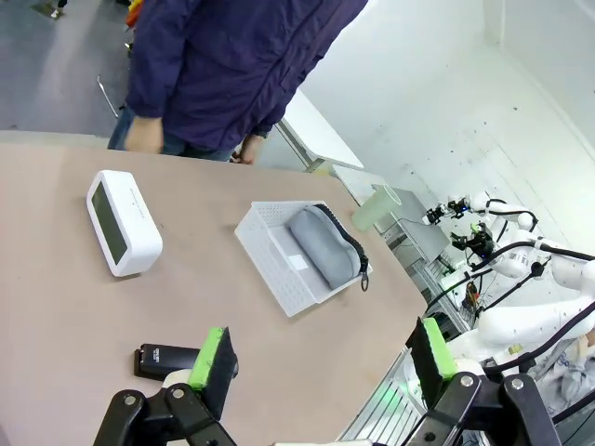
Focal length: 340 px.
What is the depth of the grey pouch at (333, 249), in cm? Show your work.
True span ≈ 10.1 cm
Opposite edges: (314, 264), (351, 237)
Span in pixels = √((351 - 314)² + (264 - 237)²) = 46 px
Depth = focal length · true span / span in pixels = 340 · 10.1 / 46 = 74.7 cm
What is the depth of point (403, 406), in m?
0.861
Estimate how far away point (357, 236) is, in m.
1.044
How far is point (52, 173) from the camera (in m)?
0.398
